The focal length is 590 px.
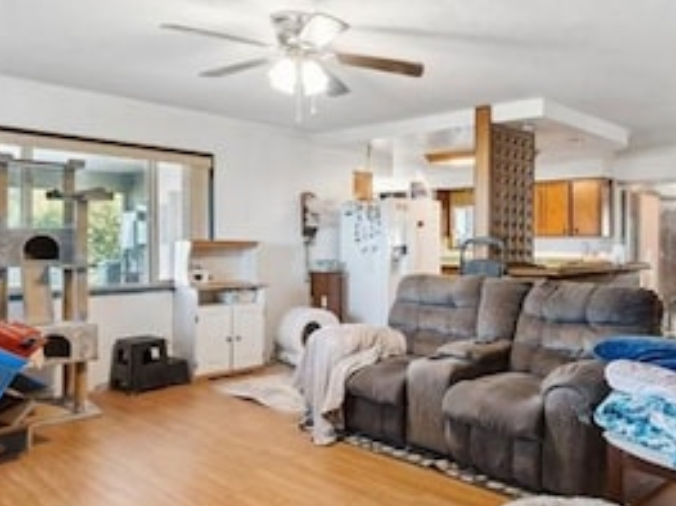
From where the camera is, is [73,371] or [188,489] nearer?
[188,489]

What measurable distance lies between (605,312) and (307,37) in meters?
2.22

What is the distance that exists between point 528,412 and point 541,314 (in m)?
0.83

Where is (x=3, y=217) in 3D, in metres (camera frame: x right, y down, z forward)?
(-2.30, -0.26, 5.22)

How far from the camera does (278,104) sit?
5.56 meters

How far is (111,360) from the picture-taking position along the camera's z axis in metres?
5.75

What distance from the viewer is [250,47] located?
13.1 feet

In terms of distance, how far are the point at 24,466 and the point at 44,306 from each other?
1518 mm

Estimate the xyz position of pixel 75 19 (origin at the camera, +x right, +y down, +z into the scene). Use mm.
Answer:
(-1322, -1280, 3748)

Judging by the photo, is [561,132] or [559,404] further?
[561,132]

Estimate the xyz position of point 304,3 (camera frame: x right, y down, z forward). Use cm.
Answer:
(-11, -125, 311)

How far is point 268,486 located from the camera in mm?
3201

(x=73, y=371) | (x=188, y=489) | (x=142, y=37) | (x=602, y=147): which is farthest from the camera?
(x=602, y=147)

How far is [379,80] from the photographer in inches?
175

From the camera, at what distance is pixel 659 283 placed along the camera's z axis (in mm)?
7141

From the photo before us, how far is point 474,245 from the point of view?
16.0 ft

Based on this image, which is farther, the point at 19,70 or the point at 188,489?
the point at 19,70

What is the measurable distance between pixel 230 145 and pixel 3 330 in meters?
2.67

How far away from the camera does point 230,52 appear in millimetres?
4134

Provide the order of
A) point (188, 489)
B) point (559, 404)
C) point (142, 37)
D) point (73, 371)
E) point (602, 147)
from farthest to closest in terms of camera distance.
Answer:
point (602, 147) → point (73, 371) → point (142, 37) → point (188, 489) → point (559, 404)

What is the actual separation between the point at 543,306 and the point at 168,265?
3.93 m

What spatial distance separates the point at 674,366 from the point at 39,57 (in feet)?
14.6

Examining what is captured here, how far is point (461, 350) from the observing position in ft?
11.4
